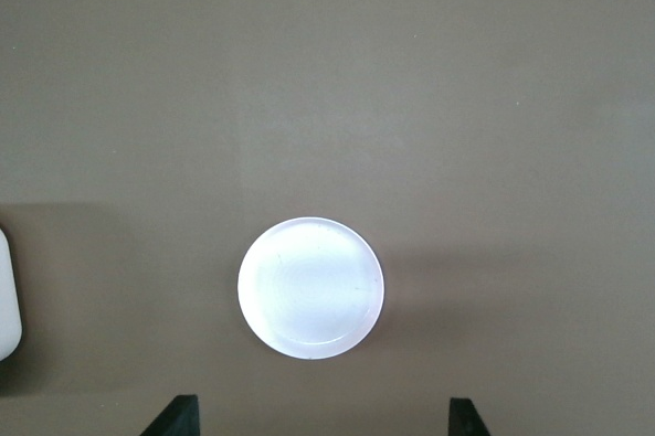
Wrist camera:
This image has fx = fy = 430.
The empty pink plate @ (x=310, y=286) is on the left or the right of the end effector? left
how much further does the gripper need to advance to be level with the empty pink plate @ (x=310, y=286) ~39.2 centimeters
